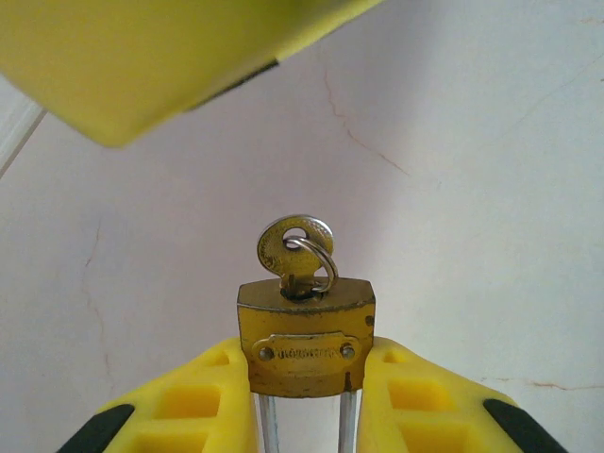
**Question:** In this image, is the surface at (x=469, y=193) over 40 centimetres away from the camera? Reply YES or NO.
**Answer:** NO

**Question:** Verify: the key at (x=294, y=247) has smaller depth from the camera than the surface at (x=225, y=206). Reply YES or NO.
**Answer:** YES

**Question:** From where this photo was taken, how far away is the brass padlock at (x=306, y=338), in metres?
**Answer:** 0.080 metres

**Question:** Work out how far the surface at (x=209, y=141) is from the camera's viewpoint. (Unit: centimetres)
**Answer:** 34.7 centimetres

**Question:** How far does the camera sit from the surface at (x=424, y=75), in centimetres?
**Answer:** 29.1 centimetres

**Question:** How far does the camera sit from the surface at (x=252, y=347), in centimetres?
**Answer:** 8.2 centimetres

